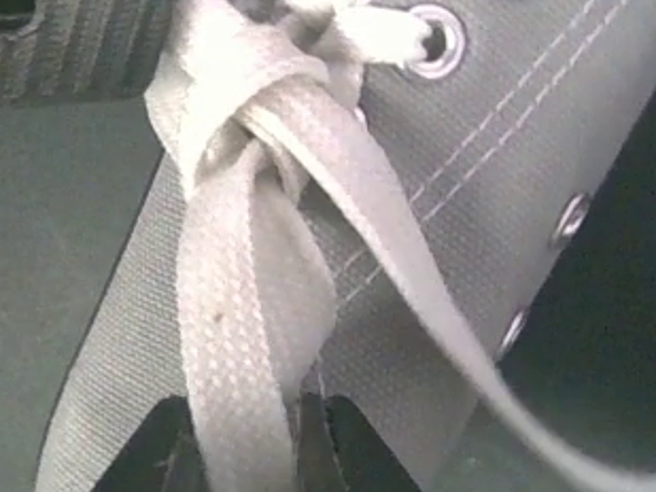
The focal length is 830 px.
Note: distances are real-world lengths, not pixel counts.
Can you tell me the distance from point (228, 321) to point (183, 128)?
0.024 metres

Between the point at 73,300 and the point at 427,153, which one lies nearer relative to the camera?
the point at 427,153

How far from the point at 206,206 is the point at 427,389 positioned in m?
0.041

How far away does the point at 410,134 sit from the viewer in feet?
0.339

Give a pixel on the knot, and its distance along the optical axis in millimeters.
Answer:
[251, 75], 92 millimeters

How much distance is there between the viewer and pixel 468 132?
0.345 feet

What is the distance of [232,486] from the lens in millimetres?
85

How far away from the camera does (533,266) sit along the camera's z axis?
11.4 cm

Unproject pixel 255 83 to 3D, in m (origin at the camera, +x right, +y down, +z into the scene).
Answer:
(-0.008, -0.018, 0.092)

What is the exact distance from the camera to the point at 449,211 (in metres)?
0.107

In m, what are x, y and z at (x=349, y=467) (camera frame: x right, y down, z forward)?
(0.002, 0.019, 0.077)

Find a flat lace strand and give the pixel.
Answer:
(236,340)

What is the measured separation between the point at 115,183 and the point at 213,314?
0.097 meters

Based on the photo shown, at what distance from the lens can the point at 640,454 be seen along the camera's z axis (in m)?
0.160

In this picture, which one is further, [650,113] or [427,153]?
[650,113]

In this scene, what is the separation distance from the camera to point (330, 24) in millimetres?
104

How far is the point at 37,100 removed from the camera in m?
0.092

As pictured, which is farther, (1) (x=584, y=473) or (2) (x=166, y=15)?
(1) (x=584, y=473)

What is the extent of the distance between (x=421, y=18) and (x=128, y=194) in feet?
0.308
